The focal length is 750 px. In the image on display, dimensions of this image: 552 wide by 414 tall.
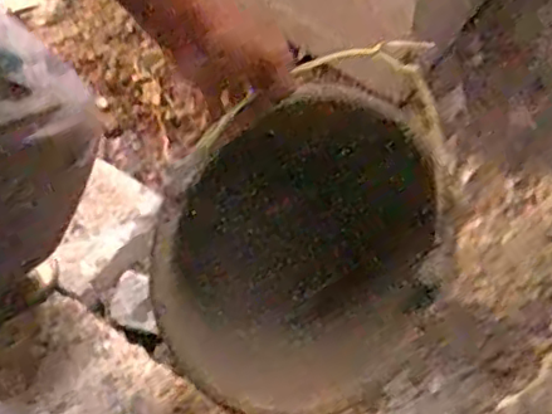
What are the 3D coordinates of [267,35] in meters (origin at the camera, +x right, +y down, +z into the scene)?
(-0.014, -0.256, 1.116)

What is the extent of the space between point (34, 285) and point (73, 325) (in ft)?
0.269

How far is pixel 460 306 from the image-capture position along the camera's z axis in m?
1.083

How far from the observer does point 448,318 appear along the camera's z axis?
1.069m

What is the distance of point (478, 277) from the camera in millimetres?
1090

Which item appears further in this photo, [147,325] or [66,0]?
[66,0]

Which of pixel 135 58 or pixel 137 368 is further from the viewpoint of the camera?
pixel 135 58

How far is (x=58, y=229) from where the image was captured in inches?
32.46

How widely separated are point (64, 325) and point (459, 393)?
20.36 inches

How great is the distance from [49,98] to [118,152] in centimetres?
48.5

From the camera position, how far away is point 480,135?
4.073 feet

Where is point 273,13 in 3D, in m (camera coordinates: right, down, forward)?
(-0.004, -0.283, 1.089)

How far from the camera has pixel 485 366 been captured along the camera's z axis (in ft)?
3.360

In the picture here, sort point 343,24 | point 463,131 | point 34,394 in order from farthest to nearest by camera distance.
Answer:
1. point 463,131
2. point 343,24
3. point 34,394

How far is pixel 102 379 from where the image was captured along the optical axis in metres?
0.962

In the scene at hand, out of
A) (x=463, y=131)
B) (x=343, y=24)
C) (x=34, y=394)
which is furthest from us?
(x=463, y=131)

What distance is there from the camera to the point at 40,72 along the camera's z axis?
674 mm

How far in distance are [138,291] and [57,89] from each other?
1.280ft

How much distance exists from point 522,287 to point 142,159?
0.578 metres

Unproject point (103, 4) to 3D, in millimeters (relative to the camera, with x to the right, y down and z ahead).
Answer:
(-309, -363, 1315)

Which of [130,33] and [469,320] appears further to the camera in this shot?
[130,33]

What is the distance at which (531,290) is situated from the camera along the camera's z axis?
3.473 feet

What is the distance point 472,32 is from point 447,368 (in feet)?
1.728
